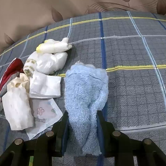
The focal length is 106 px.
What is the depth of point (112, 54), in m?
0.213
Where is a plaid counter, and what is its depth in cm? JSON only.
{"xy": [161, 90], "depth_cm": 14.3}
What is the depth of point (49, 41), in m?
0.234
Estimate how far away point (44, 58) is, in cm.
20.2
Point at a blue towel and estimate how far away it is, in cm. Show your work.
Pixel: (86, 93)
Opposite edges: (65, 109), (103, 108)
Apparent span = sqrt((103 - 65)**2 + (109 - 108)**2) = 38 px
Physical span ~ 4.3 cm
Depth = focal length * physical span / apparent span = 106 * 4.3 / 38 = 12.0 cm
